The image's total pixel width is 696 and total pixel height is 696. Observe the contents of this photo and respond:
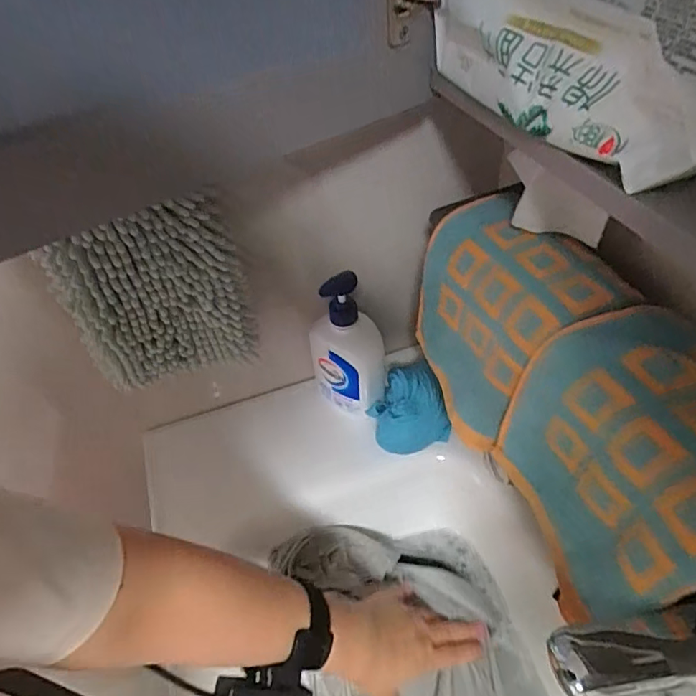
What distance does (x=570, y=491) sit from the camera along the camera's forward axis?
353 mm

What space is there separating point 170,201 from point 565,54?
29.1cm

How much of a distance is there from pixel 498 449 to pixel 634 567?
0.148m

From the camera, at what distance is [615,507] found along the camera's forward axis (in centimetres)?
31.3

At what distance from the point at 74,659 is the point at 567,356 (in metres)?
0.346

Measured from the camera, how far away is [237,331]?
508 mm

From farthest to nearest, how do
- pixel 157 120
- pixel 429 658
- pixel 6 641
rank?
1. pixel 429 658
2. pixel 157 120
3. pixel 6 641

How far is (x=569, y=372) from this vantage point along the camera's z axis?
340 millimetres

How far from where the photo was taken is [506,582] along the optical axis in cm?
58.1

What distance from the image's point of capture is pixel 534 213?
40.3cm

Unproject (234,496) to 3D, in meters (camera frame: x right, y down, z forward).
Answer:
(-0.136, 0.178, 0.614)

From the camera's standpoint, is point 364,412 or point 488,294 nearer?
point 488,294

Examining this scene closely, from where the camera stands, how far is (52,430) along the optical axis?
58.2 cm

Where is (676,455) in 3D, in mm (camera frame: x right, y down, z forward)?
(181, 59, 282)

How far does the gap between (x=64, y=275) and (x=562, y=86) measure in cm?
38.6

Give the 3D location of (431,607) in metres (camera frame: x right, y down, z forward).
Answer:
(0.089, 0.276, 0.545)

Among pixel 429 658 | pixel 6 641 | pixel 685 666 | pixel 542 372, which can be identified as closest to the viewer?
pixel 6 641

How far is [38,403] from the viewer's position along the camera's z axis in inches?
22.29

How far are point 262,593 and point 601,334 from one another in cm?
29.0

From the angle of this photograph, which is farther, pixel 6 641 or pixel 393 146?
pixel 393 146

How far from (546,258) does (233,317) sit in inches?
11.22

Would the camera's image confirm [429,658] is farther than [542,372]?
Yes

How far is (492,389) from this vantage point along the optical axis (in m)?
0.419
